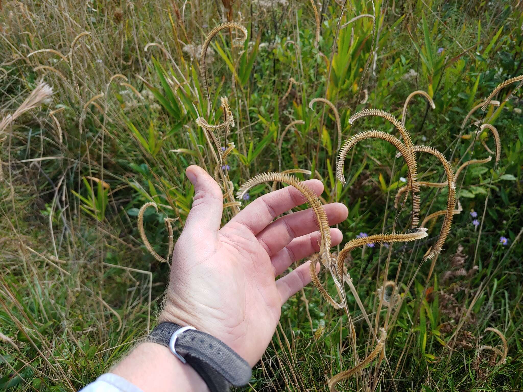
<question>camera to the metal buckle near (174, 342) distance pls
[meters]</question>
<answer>0.409 meters</answer>
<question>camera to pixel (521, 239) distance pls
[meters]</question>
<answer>0.601 meters</answer>
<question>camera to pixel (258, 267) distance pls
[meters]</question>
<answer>0.501 meters</answer>
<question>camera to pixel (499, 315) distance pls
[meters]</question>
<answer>0.555 meters</answer>
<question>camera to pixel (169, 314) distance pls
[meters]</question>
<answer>0.435 meters</answer>
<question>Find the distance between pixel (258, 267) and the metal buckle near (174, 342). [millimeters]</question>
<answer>127 millimeters</answer>
